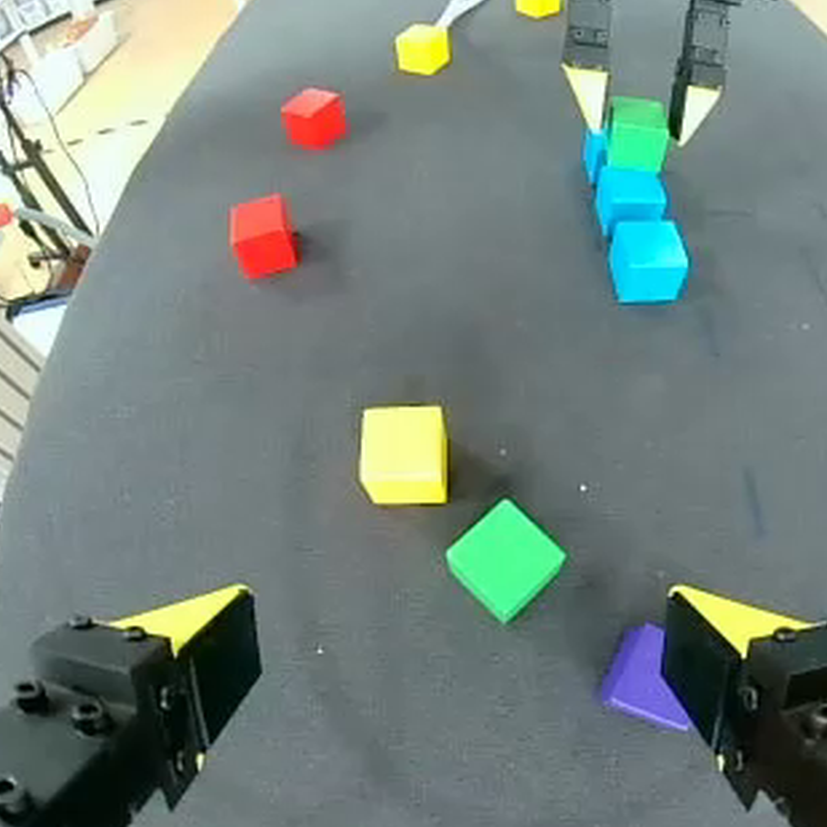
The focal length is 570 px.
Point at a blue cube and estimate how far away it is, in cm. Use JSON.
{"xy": [651, 258], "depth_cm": 25.1}
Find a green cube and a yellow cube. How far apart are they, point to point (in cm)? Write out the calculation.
Green cube: pixel (507, 558), depth ~ 18.7 cm
Yellow cube: pixel (400, 437), depth ~ 21.0 cm
Difference in the image plane ~ 5.6 cm
Depth difference = 21.0 - 18.7 = 2.3 cm
Straight-line distance = sqrt(difference in the image plane**2 + depth difference**2) = sqrt(5.6**2 + 2.3**2) = 6.1 cm
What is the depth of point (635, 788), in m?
0.17
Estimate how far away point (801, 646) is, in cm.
6.6
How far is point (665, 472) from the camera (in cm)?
23.2
